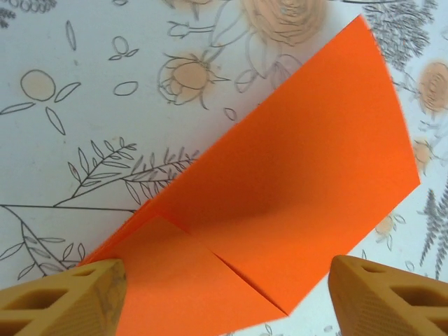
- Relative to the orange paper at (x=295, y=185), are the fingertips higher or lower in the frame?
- Lower
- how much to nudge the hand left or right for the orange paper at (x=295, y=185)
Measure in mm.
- Right by 29 mm
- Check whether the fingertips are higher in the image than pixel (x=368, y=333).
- Yes
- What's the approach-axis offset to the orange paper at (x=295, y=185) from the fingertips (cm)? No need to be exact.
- 3 cm
